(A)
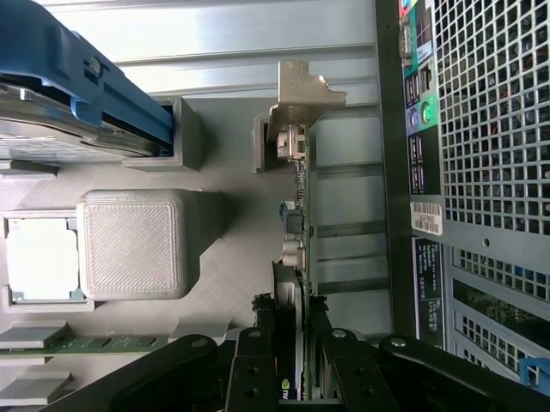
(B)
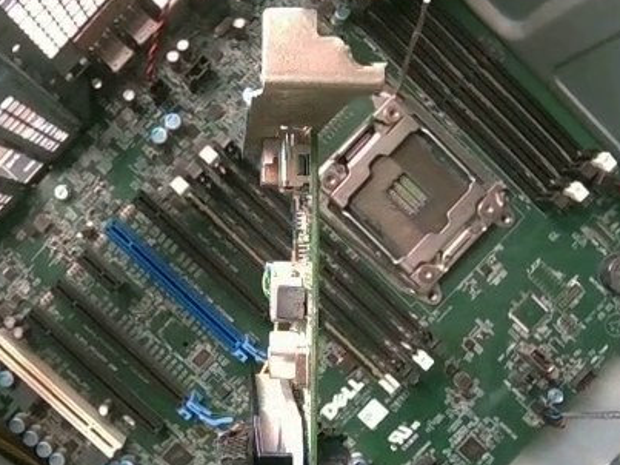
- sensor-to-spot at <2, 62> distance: 20 centimetres
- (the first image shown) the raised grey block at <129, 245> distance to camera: 8 centimetres
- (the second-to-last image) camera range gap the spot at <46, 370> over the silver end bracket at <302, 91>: 13 centimetres
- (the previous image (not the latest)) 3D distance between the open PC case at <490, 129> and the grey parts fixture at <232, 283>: 17 centimetres
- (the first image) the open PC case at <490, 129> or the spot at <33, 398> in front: The open PC case at <490, 129>
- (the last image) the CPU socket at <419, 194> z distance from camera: 32 centimetres
